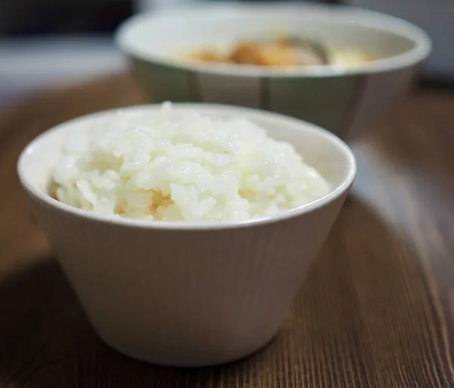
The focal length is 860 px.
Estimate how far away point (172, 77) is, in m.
0.42
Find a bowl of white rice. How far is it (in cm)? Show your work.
Pixel: (185, 221)
Edges: (40, 223), (333, 221)
Size in the image = sqrt((333 - 40)**2 + (223 - 221)**2) = 293 px
Real size ~ 10.3 cm
Depth = focal length * real size / size in the image = 860 * 10.3 / 293 = 30.2 cm
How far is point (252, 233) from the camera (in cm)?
27.7
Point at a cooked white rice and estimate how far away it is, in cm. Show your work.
Pixel: (181, 170)
Edges: (59, 163), (327, 183)
Size in the image = sqrt((327 - 59)**2 + (183 - 163)**2) = 269 px
Real size ~ 9.8 cm
Depth = focal length * real size / size in the image = 860 * 9.8 / 269 = 31.3 cm
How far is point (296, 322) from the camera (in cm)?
33.5
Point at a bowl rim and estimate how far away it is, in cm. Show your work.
Pixel: (191, 226)
Edges: (19, 178), (355, 164)
Size in the image = sqrt((355 - 19)**2 + (178 - 164)**2) = 336 px
Real size ~ 11.5 cm
Depth = focal length * real size / size in the image = 860 * 11.5 / 336 = 29.4 cm
